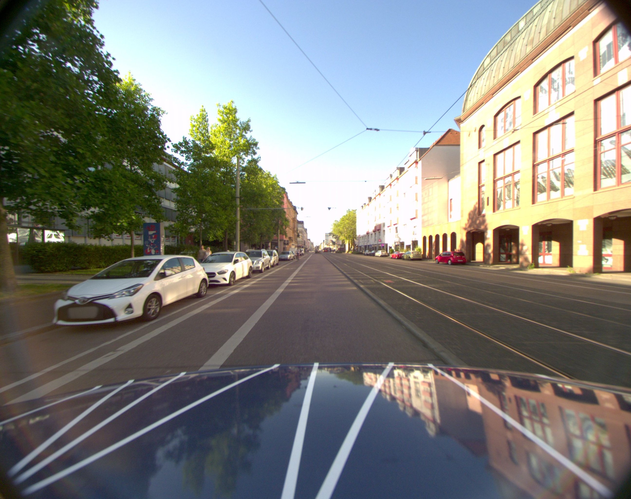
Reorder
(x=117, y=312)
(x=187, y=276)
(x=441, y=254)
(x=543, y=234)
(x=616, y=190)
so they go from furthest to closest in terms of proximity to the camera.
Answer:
(x=441, y=254), (x=543, y=234), (x=616, y=190), (x=187, y=276), (x=117, y=312)

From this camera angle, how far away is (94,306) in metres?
4.42

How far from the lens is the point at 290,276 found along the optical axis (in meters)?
14.0

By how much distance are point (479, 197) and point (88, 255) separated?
106 ft

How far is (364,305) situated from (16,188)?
12.2 metres

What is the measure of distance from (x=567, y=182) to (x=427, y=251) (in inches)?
759

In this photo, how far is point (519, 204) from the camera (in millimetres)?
17929

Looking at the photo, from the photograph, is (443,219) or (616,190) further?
(443,219)

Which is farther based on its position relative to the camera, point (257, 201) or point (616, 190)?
point (257, 201)

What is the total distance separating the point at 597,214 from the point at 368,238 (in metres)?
57.6

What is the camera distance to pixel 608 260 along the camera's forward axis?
1515cm

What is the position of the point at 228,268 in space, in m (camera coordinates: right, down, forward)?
(-4.01, 0.77, 10.13)

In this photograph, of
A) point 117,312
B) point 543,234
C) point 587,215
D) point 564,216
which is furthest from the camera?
point 543,234

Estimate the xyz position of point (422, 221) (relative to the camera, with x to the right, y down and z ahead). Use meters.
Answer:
(16.77, -4.86, 34.98)

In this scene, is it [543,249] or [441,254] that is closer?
[543,249]

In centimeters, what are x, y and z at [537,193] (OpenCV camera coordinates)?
(1687, -444, 1691)

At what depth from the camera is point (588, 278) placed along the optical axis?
529 inches

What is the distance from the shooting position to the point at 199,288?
7495 millimetres

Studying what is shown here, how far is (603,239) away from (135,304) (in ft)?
84.9

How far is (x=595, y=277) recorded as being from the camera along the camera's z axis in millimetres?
13215

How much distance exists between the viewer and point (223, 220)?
1905 cm

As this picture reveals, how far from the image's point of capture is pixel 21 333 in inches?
188

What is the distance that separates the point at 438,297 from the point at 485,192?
1829cm
